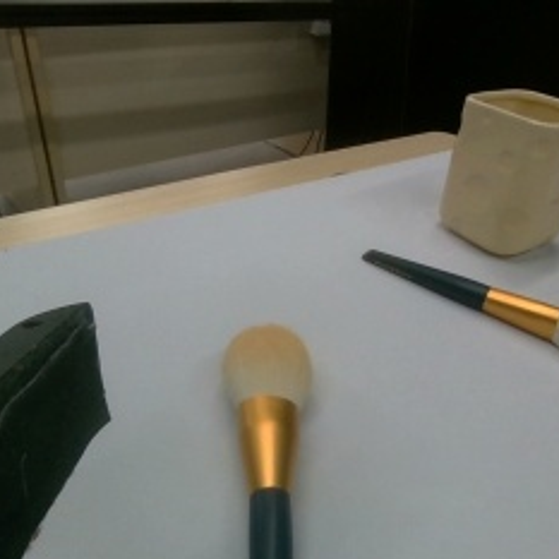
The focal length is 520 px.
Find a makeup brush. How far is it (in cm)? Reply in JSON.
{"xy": [267, 365], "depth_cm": 24.8}
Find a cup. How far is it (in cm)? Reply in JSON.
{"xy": [529, 135], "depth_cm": 35.2}
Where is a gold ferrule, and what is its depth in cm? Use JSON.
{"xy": [267, 413], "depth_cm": 23.1}
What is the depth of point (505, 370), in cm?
30.1
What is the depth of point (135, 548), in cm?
20.1
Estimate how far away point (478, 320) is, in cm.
33.9
